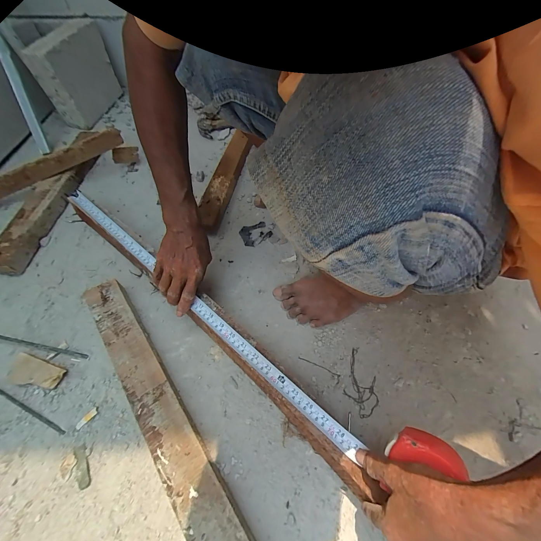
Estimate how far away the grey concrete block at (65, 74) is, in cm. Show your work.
Endpoints: (50, 31), (104, 114)
Real size ≈ 32.5 cm
Size in the image = √((104 - 50)² + (114 - 31)²) = 99 px
Focal length ≈ 250 px
Distance = focal length × real size / size in the image = 250 × 32.5 / 99 = 82.1 cm
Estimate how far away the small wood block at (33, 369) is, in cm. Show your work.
Endpoints: (11, 364), (59, 384)
Real size ≈ 8.7 cm
Size in the image = √((59 - 11)² + (384 - 364)²) = 52 px
Distance = focal length × real size / size in the image = 250 × 8.7 / 52 = 41.8 cm
